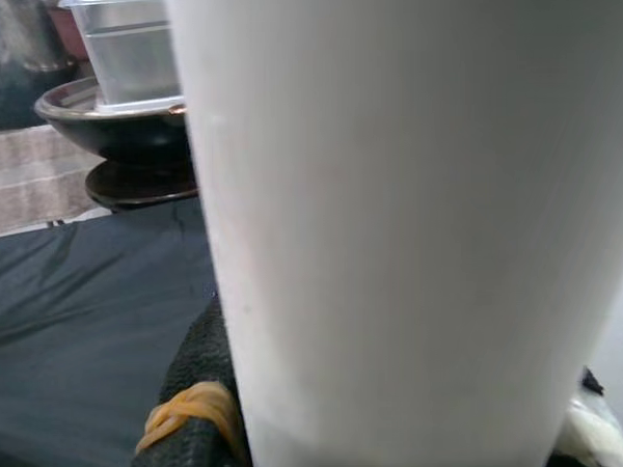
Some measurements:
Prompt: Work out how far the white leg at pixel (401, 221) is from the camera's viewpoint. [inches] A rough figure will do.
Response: 2in or so.

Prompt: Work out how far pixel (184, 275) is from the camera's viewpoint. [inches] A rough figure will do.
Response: 14in or so.

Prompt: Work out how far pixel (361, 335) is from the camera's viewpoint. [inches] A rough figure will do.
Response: 2in or so.

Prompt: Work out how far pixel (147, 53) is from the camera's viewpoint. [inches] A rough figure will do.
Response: 19in or so.

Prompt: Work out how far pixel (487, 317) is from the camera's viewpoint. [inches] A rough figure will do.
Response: 2in or so.

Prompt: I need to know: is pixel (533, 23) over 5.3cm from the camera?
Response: No

